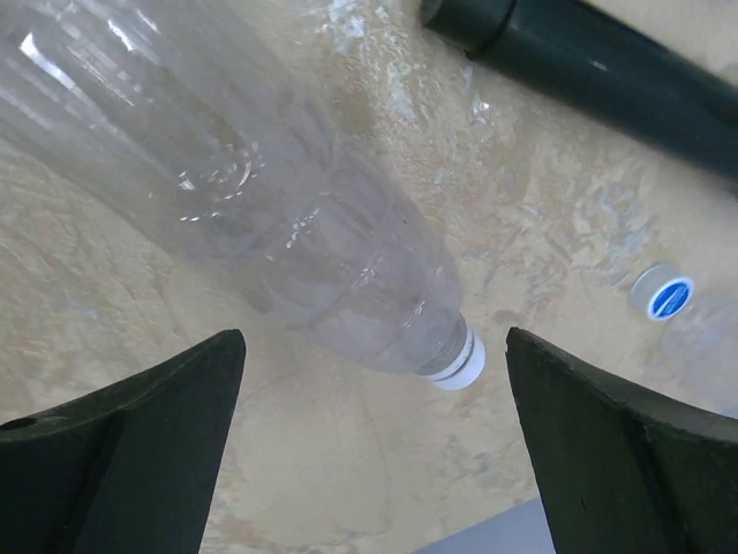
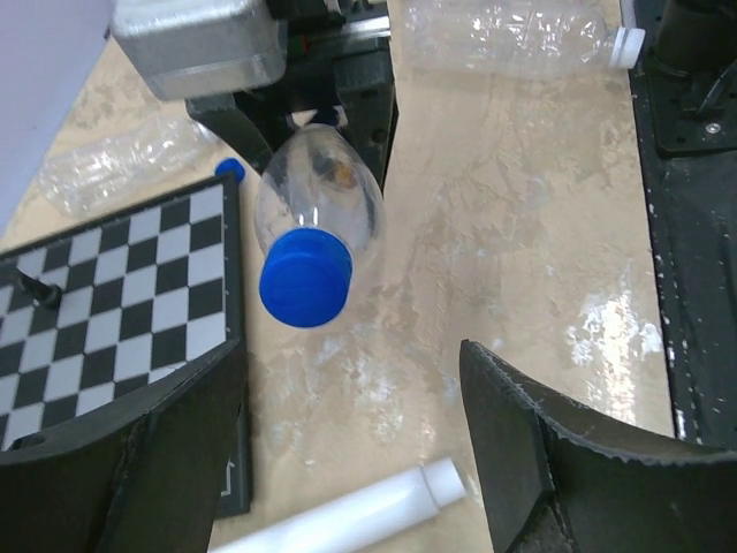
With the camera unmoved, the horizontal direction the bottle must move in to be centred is left.
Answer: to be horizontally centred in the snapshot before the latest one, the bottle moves right.
